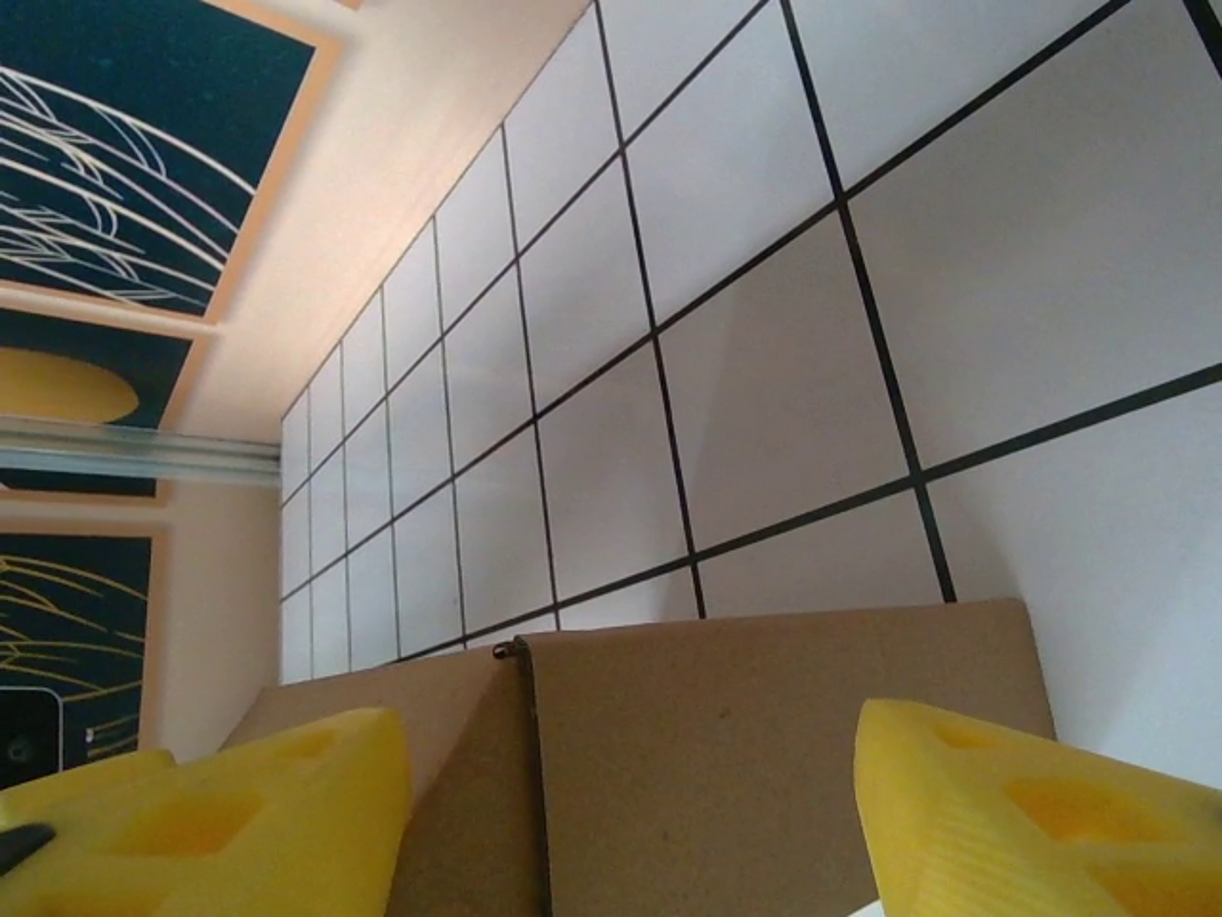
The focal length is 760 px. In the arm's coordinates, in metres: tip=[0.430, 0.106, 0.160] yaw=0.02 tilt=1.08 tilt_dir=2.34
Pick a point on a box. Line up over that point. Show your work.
Box: pixel (659, 768)
Going straight down, the gripper lands at: (1111, 691)
Offset right in the image ~ -0.015 m
Offset up in the image ~ -0.007 m
Image right, in the arm's axes = (cos(yaw), sin(yaw)) = (cos(0.02), sin(0.02)) = (1.000, 0.020)
Image up, in the arm's axes = (-sin(yaw), cos(yaw)) = (-0.020, 1.000)
Move = offset right * image right + offset up * image up = -0.015 * (1.000, 0.020) + (-0.007) * (-0.020, 1.000) = (-0.015, -0.007) m
New position = tip + move = (0.430, 0.106) + (-0.015, -0.007) = (0.415, 0.099) m
Distance to move = sqrt((-0.015)**2 + (-0.007)**2) = 0.017 m
Lined up to begin with (within 0.02 m)? 0.017 < 0.02, so yes
